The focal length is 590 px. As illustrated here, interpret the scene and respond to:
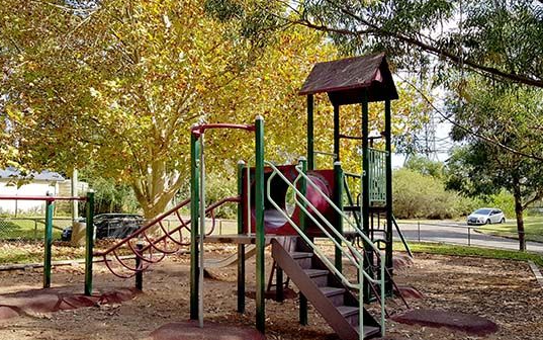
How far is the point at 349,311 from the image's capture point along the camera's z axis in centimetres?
686

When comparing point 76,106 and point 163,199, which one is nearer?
point 76,106

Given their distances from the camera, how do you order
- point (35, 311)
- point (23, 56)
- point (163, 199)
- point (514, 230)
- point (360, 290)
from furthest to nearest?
point (514, 230) > point (163, 199) > point (23, 56) > point (35, 311) > point (360, 290)

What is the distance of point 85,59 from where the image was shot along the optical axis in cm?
1472

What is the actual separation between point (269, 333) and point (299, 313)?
92 cm

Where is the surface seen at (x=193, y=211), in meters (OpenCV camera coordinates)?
(-0.97, 0.52, 7.30)

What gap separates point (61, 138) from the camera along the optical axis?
48.9 feet

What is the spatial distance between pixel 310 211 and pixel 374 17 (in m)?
3.76

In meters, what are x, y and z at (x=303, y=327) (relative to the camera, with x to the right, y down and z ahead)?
(0.41, 2.01, 7.57)

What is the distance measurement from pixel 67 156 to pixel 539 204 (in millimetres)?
52548

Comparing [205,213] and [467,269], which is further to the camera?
[467,269]

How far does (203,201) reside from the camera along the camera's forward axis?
7.14 meters

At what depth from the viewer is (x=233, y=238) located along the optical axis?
295 inches

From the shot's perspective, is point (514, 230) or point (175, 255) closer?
point (175, 255)

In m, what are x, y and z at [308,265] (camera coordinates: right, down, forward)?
(0.48, 1.23, 7.62)

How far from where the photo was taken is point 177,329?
6.57 m

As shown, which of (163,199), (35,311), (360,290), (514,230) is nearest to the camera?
(360,290)

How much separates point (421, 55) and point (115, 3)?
7530 mm

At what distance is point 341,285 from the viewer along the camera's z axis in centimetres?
748

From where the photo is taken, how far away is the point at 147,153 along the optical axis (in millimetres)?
15581

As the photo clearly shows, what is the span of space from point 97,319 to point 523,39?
25.0ft

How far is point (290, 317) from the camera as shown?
8.25 metres

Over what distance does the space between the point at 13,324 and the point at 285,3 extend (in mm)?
7462
